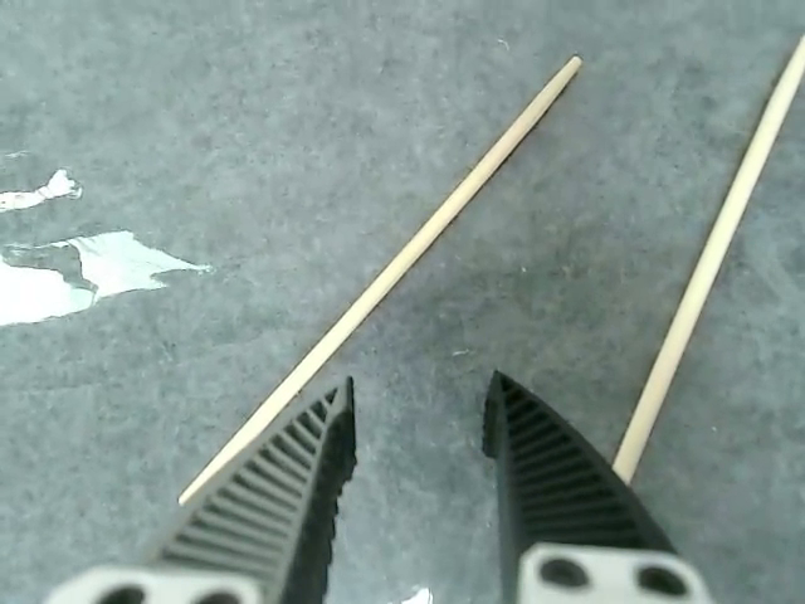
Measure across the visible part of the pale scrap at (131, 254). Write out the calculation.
Real size ≈ 1.7 cm
Edge pixels: (126, 231), (138, 288)
Apparent size = sqrt((138 - 126)^2 + (288 - 231)^2) = 58 px
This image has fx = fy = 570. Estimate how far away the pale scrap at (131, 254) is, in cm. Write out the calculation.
Distance from the camera = focal length * real size / apparent size = 570 * 1.7 / 58 = 16.7 cm
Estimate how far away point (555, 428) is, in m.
0.11
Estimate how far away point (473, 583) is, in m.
0.16
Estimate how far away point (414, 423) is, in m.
0.16
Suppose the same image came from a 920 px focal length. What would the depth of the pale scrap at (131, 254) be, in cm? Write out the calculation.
Distance from the camera = focal length * real size / apparent size = 920 * 1.7 / 58 = 27.0 cm
